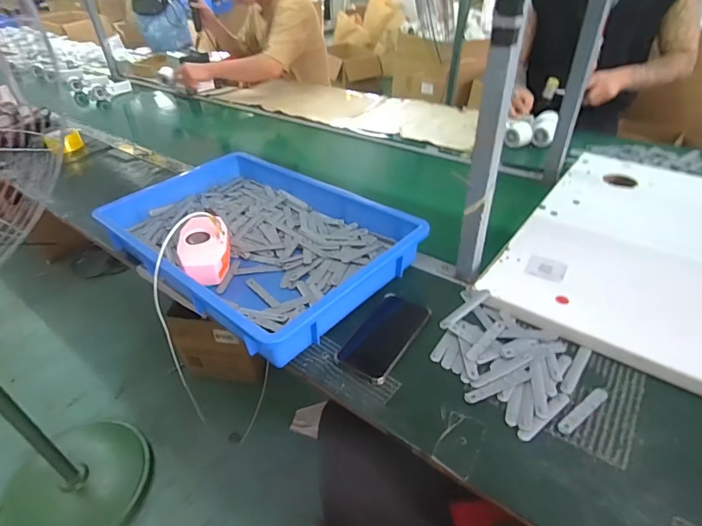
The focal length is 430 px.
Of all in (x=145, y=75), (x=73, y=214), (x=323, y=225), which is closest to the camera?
(x=323, y=225)

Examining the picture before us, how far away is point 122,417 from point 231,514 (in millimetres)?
514

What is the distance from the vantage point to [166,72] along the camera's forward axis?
4.925 ft

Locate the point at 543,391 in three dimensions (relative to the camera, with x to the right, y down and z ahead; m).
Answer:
(0.245, 0.166, 0.565)

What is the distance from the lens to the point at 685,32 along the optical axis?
3.917 feet

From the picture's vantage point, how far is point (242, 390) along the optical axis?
1.36m

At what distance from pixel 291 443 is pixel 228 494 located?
0.718ft

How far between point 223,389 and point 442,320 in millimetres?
931

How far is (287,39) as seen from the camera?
5.256 feet

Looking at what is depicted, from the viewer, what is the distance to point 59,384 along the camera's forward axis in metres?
1.48

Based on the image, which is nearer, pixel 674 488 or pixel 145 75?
pixel 674 488

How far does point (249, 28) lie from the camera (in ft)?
5.87

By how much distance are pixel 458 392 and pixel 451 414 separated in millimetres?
34

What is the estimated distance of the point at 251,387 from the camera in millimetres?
1366

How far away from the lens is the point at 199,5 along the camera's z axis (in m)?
1.70

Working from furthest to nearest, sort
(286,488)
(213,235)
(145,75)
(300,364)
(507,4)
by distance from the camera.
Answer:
(145,75) → (286,488) → (213,235) → (300,364) → (507,4)

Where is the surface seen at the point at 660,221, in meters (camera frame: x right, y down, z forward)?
(0.621, -0.081, 0.913)

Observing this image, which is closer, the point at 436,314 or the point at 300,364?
the point at 300,364

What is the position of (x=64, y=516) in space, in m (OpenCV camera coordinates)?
(-0.761, 0.674, 1.078)

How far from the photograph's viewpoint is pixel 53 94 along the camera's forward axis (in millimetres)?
2024

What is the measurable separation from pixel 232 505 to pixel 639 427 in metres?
1.01

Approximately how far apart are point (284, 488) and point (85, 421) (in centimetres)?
70.5

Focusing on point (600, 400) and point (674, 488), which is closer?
point (674, 488)
